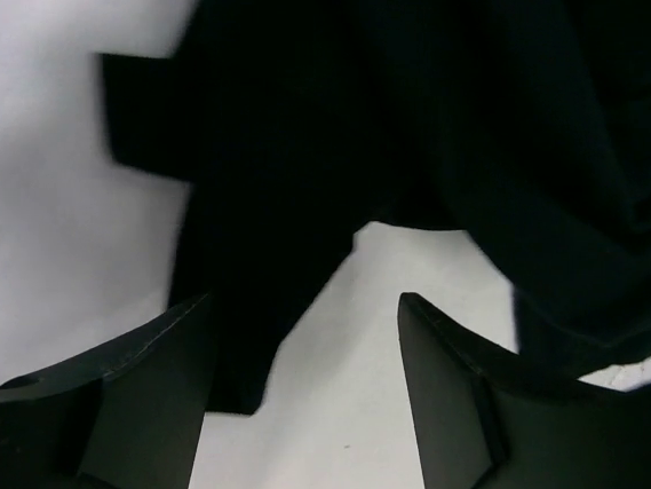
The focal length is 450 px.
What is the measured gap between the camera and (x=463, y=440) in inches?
3.15

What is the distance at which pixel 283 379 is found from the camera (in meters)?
0.188

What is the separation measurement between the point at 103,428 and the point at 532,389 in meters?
0.069

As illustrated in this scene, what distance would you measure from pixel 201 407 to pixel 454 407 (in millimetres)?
75

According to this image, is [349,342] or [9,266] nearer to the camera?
[9,266]

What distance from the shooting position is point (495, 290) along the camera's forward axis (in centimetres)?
23.1

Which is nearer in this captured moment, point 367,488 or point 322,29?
point 322,29

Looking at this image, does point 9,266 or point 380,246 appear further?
point 380,246

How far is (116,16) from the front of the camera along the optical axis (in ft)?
0.402

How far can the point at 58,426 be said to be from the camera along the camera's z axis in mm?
60

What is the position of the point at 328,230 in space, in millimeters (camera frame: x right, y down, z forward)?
(1, -5, 157)

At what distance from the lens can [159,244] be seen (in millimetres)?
147

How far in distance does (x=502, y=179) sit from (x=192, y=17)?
4.22 inches

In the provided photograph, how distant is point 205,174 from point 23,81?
5.3 centimetres

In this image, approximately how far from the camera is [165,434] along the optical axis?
0.099 meters

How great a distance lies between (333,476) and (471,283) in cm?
11.9

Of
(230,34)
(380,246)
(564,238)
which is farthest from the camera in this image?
(380,246)

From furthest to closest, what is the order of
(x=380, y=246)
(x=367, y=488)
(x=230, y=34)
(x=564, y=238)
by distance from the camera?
(x=367, y=488) > (x=380, y=246) > (x=564, y=238) > (x=230, y=34)

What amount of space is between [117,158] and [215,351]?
0.066 m

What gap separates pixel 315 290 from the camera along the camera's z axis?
171 millimetres

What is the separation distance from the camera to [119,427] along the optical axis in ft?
0.254

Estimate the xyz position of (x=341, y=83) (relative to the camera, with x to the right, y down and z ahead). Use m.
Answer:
(0.005, -0.050, 0.138)

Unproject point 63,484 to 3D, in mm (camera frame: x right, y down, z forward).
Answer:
(-39, 35, 65)
